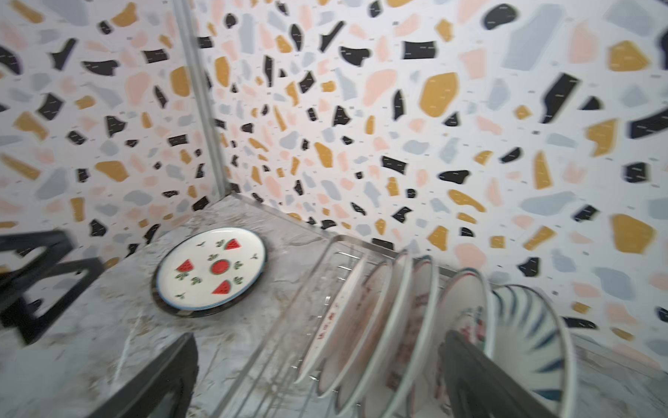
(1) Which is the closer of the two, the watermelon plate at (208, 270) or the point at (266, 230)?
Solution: The watermelon plate at (208, 270), I think.
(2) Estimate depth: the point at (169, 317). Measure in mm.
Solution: The depth is 439 millimeters.
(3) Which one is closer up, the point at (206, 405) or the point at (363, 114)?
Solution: Should be the point at (206, 405).
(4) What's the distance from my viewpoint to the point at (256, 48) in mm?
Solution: Approximately 528 millimeters.
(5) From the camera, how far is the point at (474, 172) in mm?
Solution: Close to 440 millimeters.
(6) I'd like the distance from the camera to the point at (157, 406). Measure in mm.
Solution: 71 millimeters, roughly.
